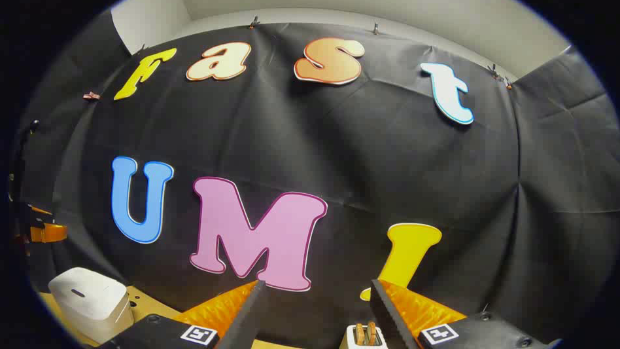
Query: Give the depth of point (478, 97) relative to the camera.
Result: About 545 millimeters.
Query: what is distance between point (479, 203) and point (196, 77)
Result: About 1016 millimeters.
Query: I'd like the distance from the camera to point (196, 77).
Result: About 555 millimeters.
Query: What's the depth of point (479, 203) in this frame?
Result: About 488 millimeters.
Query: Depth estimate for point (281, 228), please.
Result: About 512 millimeters.
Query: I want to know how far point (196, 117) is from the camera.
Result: About 527 millimeters.
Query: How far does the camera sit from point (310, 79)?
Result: About 560 millimeters.
